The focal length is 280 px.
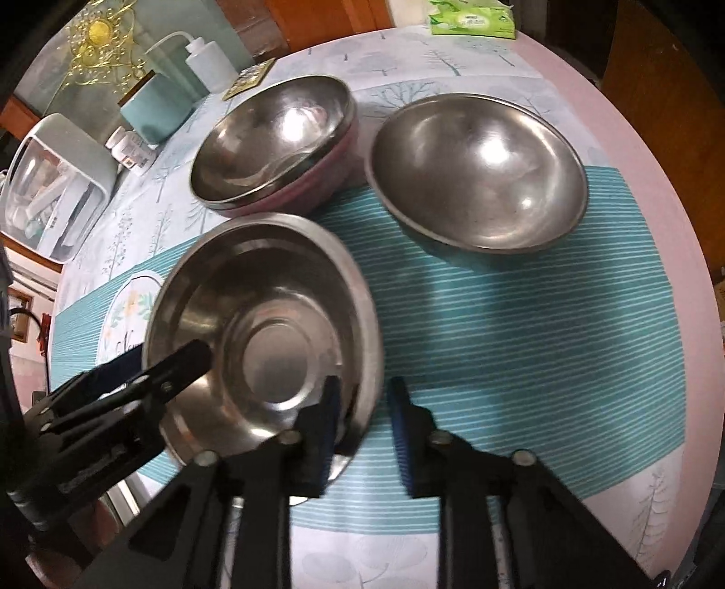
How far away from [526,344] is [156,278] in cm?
31.7

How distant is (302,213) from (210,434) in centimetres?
14.9

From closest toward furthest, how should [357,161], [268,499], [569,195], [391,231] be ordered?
[268,499], [569,195], [391,231], [357,161]

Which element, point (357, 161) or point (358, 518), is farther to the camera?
point (357, 161)

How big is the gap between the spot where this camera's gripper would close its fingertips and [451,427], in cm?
5.2

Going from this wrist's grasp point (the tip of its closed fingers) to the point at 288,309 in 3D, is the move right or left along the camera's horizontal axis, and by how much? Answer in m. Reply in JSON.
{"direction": "left", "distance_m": 0.047}

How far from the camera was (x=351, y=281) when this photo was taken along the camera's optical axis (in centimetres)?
11.2

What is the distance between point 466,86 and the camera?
0.634ft

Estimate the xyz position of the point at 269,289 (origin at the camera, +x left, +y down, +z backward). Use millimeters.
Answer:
(59, -14, -168)

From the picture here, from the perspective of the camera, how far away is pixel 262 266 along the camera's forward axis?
0.516ft

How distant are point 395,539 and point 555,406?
0.390 ft

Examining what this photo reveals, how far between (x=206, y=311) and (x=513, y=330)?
0.19 m

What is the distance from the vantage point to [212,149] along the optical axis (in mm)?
159

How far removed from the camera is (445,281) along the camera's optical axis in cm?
15.3

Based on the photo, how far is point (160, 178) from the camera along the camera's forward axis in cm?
28.6

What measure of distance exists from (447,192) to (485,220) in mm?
25

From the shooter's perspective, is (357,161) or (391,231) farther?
(357,161)

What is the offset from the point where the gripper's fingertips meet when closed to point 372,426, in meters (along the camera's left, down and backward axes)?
(-0.004, 0.027, -0.013)

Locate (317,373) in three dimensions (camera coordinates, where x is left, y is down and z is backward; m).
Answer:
(0.027, 0.036, -0.156)

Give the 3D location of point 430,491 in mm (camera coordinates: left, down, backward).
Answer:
(-19, 52, -66)

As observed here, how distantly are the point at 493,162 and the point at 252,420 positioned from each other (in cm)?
21.1

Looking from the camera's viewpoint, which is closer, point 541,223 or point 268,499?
point 268,499

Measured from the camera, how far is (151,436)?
67 mm

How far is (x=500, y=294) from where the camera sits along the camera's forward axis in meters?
0.14

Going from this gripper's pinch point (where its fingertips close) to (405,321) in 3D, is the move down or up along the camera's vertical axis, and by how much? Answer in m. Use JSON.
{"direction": "up", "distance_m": 0.031}

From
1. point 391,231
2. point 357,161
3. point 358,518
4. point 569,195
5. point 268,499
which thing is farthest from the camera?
point 357,161

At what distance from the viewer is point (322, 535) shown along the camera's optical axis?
13.0cm
